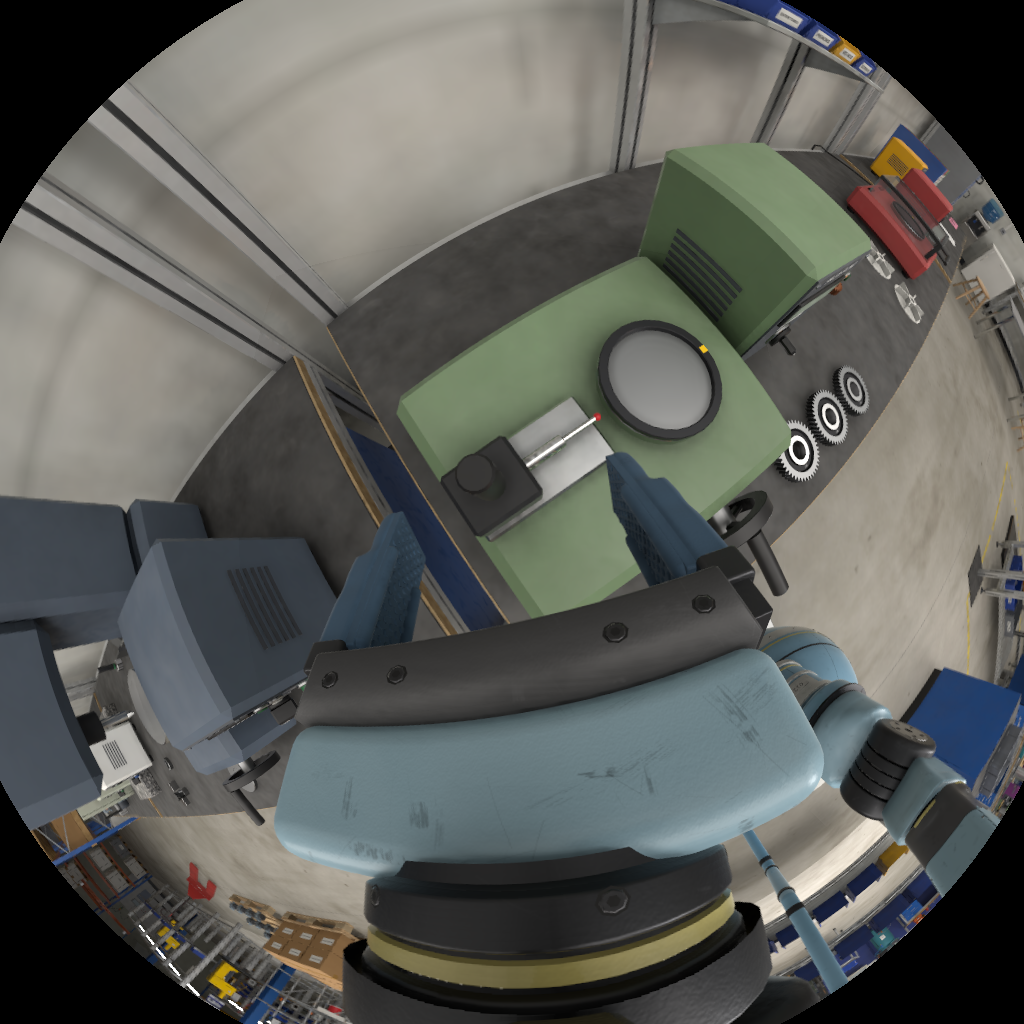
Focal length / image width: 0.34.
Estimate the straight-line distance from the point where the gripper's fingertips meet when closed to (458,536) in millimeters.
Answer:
265

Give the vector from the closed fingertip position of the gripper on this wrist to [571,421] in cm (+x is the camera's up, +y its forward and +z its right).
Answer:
(6.9, 10.8, 4.7)

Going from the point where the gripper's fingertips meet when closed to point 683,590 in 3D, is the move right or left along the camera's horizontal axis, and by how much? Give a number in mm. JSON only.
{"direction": "right", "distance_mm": 34}

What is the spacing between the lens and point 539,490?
227 millimetres

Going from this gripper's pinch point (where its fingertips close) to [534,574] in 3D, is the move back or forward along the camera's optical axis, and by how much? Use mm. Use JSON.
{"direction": "forward", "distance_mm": 116}

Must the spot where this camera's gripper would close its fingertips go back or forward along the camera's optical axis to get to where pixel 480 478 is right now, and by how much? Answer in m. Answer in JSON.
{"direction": "forward", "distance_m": 0.027}

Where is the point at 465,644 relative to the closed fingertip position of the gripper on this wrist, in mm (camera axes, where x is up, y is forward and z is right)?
(-27, -88, -8)

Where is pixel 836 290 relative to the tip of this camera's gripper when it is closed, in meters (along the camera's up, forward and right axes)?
(0.408, 0.192, 0.601)

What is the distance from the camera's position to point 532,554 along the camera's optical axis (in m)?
0.270

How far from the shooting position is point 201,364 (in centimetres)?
40.5

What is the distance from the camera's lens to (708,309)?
10.78 inches

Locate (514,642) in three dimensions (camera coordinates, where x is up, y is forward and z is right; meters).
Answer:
(-0.025, 0.063, 0.000)

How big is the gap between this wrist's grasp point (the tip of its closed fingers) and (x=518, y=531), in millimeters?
120

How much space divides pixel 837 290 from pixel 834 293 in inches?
0.50

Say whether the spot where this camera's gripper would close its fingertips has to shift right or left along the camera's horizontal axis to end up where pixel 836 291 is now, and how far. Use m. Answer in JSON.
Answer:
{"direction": "right", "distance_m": 0.601}

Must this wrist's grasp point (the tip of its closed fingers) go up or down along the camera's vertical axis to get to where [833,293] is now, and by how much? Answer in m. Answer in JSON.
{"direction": "up", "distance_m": 0.406}

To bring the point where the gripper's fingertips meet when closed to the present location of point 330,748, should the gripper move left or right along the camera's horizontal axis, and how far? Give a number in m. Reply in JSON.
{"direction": "left", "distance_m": 0.032}
